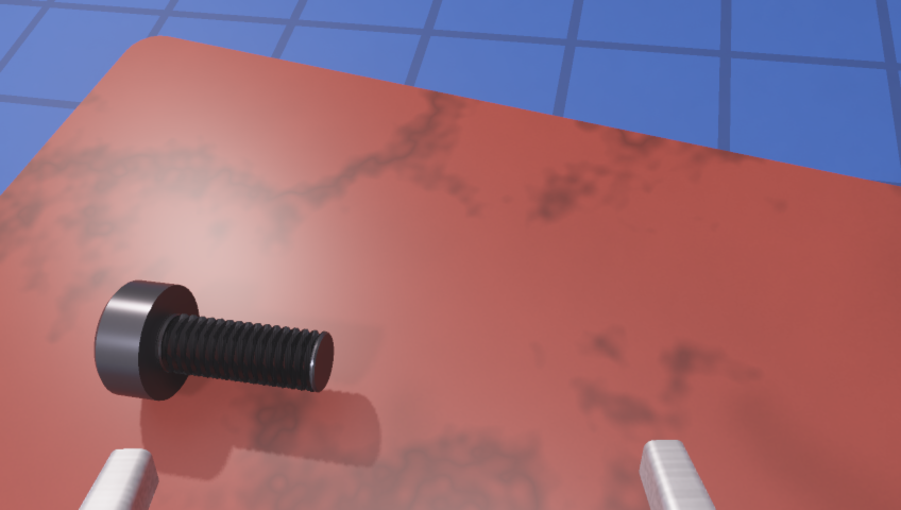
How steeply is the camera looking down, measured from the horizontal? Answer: 55°
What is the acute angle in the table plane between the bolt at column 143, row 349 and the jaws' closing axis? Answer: 12°
